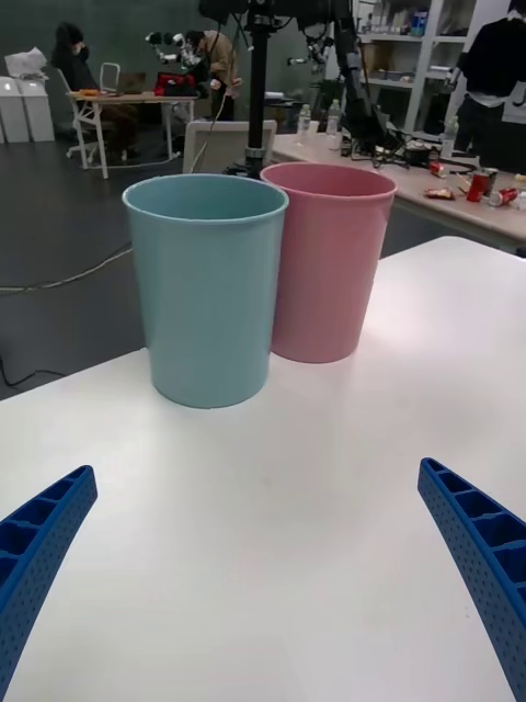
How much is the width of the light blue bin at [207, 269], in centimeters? 14 centimeters
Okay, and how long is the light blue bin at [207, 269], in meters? 0.27 meters
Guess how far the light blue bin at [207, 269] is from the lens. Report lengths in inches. 15 inches
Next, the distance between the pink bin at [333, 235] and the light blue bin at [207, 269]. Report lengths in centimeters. 16 centimeters
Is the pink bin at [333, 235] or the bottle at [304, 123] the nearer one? the pink bin
